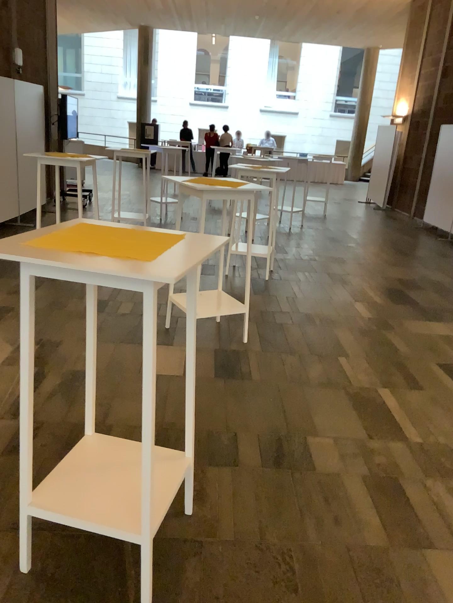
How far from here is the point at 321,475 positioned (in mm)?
2418

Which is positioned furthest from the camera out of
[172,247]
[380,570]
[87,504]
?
[380,570]

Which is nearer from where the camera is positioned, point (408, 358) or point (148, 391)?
point (148, 391)

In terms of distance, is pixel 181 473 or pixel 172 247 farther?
pixel 181 473

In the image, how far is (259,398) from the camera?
3070 mm

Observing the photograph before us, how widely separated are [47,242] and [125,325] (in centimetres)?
263

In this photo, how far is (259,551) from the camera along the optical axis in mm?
1947

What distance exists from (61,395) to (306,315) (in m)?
2.35

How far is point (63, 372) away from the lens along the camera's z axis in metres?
3.19

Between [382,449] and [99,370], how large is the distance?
67.6 inches

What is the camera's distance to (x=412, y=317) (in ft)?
15.2

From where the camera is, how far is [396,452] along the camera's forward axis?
2.64 metres

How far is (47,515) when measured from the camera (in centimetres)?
169

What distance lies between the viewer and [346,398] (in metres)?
3.17

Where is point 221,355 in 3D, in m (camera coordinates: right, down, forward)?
(-0.04, 0.40, 3.56)

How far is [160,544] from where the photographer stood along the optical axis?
6.35ft

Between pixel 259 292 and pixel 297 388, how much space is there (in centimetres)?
186

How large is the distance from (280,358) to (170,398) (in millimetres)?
1040

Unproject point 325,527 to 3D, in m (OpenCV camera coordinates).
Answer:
(0.41, 0.95, 2.09)

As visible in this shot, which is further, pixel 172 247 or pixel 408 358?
pixel 408 358

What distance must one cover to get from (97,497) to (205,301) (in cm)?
225

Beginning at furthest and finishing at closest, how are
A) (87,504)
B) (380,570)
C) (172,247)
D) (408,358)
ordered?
1. (408,358)
2. (380,570)
3. (87,504)
4. (172,247)

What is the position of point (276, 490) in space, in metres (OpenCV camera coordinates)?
(0.22, 0.87, 2.30)
